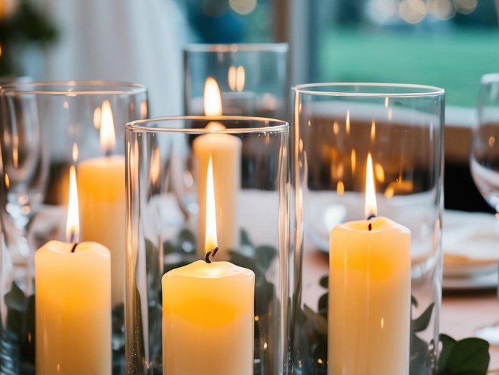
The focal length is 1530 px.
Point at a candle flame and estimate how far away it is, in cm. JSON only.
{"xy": [210, 211], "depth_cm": 79.2}
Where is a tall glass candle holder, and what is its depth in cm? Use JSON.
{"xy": [208, 306], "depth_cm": 78.4}
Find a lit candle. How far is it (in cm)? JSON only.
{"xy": [208, 360], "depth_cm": 78.9}
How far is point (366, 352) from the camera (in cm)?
87.0
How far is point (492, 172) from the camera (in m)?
1.087
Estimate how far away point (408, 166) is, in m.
0.882
